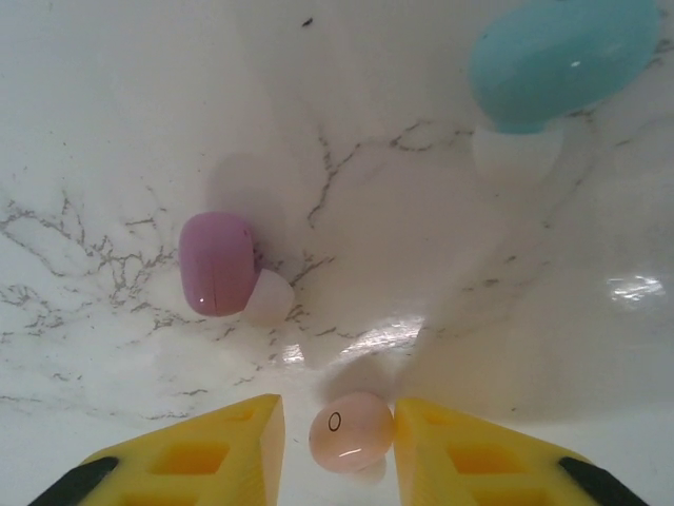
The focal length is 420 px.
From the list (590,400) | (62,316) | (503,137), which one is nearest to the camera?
(503,137)

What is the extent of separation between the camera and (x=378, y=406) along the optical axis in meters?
0.09

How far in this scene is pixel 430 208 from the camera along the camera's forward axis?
7.4cm

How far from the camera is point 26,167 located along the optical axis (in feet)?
0.31

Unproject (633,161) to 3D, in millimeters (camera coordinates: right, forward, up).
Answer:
(45, 62, 14)

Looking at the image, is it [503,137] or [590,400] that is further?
[590,400]

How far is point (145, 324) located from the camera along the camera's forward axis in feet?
0.35

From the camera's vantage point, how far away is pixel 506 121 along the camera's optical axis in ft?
0.18

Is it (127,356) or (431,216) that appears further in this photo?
(127,356)

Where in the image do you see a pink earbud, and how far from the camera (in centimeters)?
[353,427], 9.0 centimeters

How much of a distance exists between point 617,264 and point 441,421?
0.04 metres

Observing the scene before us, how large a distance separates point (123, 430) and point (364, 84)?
130 millimetres

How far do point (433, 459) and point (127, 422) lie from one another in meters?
0.11

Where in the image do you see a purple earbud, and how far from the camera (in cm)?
(219, 263), 7.7 cm

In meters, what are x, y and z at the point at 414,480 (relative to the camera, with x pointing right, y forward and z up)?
(0.013, 0.072, -0.039)

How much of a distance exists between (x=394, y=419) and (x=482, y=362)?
23 mm

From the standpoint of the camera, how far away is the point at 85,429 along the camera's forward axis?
0.14m

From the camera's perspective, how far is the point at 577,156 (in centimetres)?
6.4

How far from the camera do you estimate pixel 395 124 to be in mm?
69
